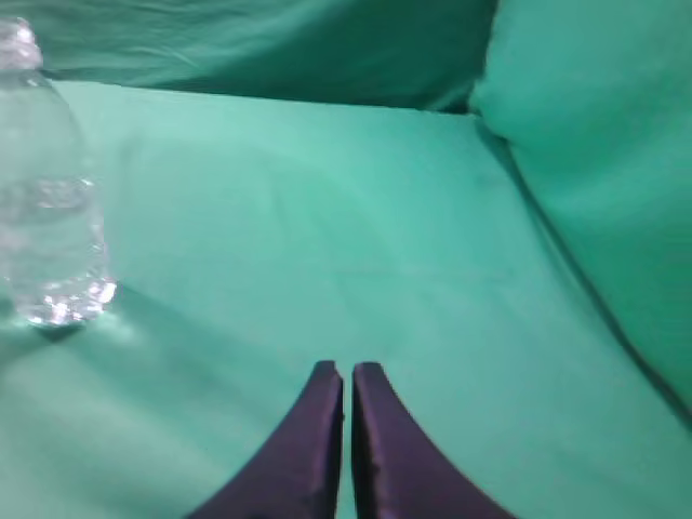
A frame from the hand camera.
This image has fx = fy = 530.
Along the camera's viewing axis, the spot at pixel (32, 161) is 26.6 cm out.
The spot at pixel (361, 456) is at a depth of 9.0 cm.
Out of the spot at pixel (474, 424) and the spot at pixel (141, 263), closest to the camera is the spot at pixel (474, 424).
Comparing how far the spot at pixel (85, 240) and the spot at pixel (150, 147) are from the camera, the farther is the spot at pixel (150, 147).
